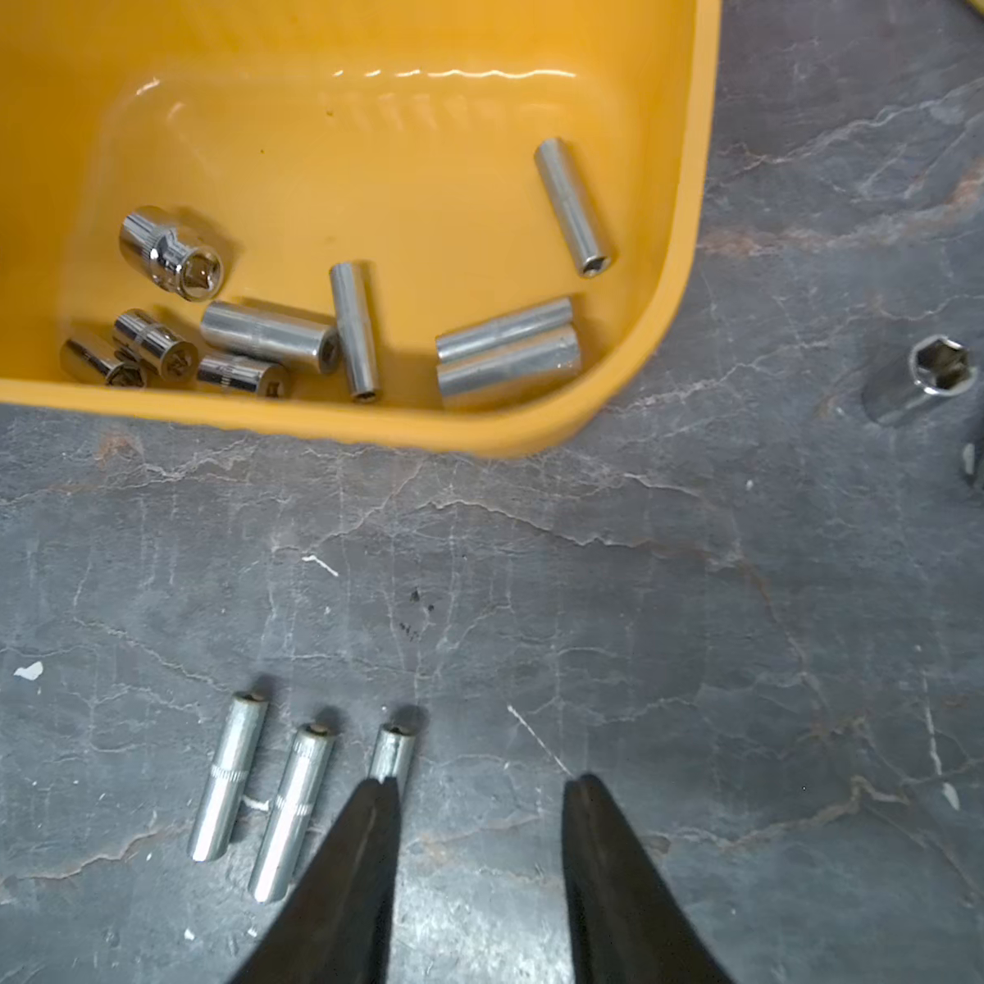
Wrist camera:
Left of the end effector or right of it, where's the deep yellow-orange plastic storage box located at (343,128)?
left
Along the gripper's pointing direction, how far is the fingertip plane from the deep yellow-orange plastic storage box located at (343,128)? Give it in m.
0.193 m
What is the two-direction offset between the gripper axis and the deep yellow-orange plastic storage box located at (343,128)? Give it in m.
0.056 m to the left, 0.110 m up
